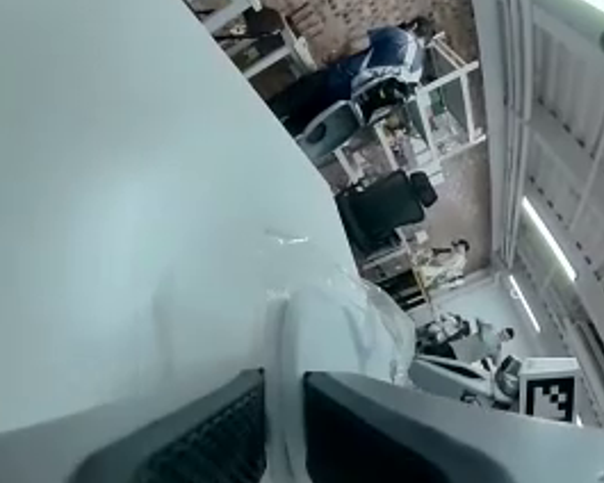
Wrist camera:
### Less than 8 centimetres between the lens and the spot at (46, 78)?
No.

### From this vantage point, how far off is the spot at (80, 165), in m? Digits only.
0.139

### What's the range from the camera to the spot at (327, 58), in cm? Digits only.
282.2

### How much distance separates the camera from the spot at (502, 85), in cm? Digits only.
339.3

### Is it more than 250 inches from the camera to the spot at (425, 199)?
No.

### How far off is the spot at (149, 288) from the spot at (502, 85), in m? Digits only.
4.390

